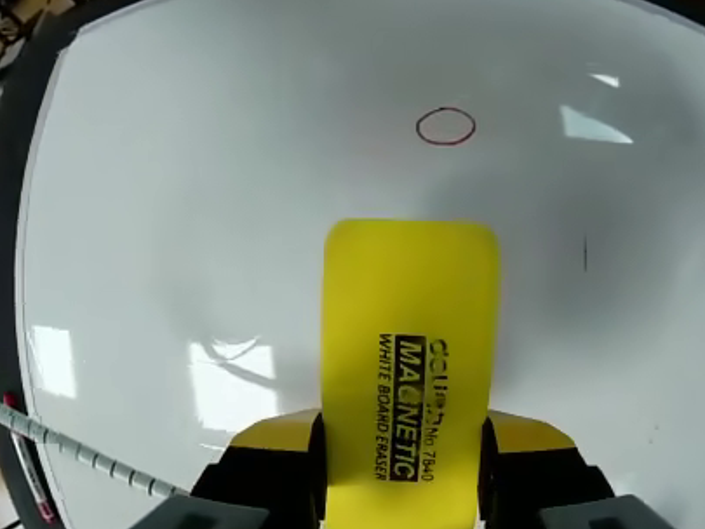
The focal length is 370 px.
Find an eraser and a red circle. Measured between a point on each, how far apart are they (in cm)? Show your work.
Eraser: pixel (409, 355), depth ~ 9.0 cm
Red circle: pixel (446, 127), depth ~ 20.8 cm
Difference across the image ~ 10.4 cm
Depth difference = 20.8 - 9.0 = 11.8 cm
Straight-line distance = sqrt(difference across the image**2 + depth difference**2) = sqrt(10.4**2 + 11.8**2) = 15.7 cm
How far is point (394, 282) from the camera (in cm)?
9.2
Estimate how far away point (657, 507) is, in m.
0.191
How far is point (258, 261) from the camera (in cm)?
19.7
